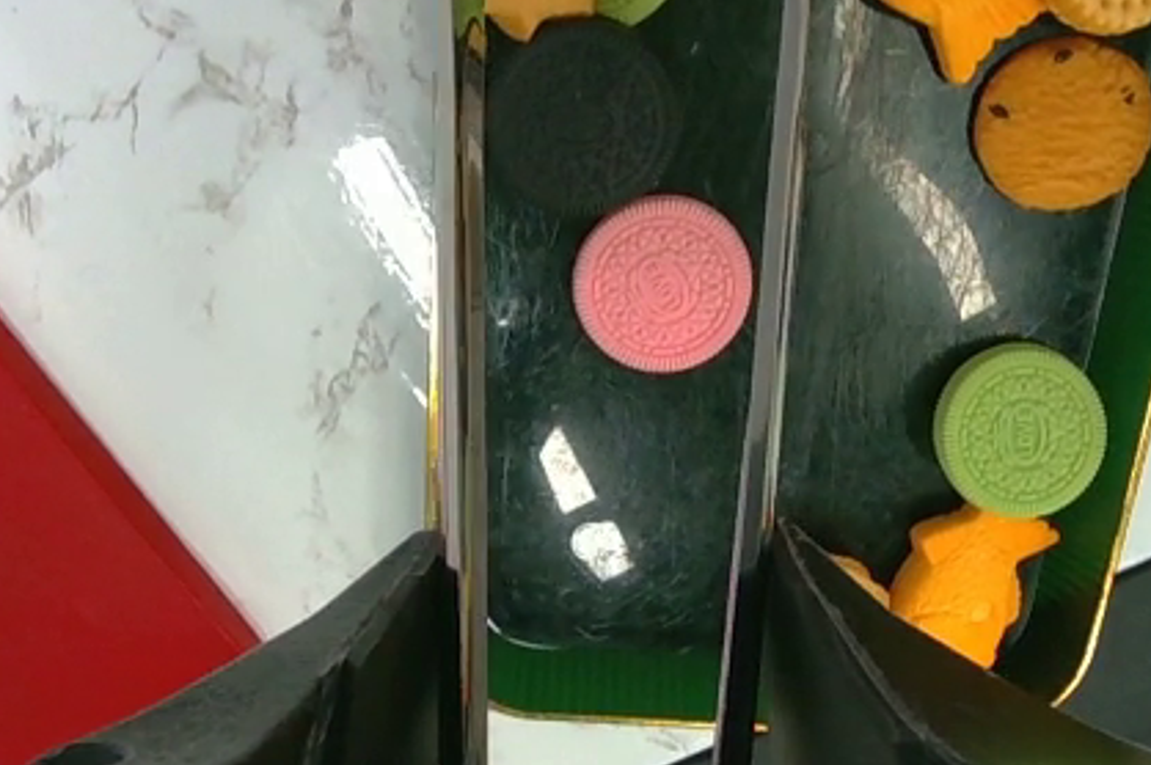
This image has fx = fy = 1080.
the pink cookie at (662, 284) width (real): 0.04 metres
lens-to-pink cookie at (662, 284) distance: 0.27 metres
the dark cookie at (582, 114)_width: 0.04 metres
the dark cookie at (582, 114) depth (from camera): 0.25 metres
